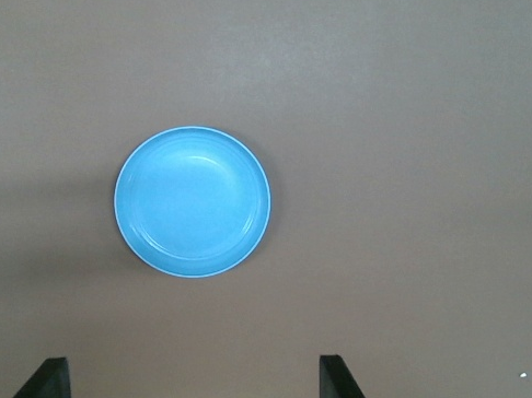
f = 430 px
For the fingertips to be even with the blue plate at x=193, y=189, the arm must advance 39 cm.
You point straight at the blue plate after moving 2 cm to the left and 4 cm up.
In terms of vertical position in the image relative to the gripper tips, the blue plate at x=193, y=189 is further up.
